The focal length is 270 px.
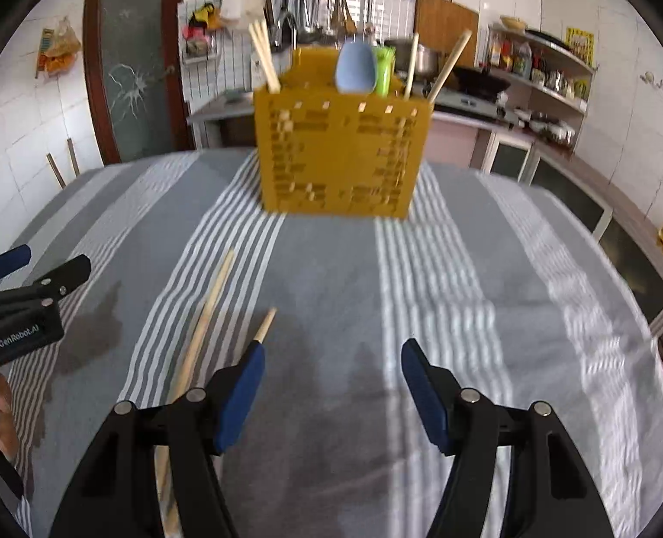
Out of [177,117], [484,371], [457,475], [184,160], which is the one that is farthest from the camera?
[177,117]

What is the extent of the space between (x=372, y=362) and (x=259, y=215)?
18.7 centimetres

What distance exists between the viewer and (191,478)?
0.131ft

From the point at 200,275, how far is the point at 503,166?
138.5 cm

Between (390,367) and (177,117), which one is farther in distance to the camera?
(177,117)

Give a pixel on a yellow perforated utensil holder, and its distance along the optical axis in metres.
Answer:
[336, 157], 0.225 metres

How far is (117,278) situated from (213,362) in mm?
142

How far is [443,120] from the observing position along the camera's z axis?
910 millimetres

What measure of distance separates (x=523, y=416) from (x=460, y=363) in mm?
97

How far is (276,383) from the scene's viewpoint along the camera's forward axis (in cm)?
14.4

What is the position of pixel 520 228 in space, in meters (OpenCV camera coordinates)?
(0.237, -0.051, 0.272)

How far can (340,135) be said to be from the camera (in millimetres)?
209

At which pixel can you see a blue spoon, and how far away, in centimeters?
(354, 68), 16.3 centimeters

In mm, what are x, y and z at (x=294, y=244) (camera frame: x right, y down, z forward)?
(-32, -22, 233)

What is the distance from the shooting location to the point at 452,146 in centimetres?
101.1

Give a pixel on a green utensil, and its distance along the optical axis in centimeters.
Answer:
(384, 70), 20.6 centimeters

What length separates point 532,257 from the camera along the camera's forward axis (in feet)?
0.773

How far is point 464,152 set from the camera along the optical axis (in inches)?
41.06

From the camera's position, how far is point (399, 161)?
0.744ft

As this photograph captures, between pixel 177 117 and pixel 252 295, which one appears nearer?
pixel 252 295
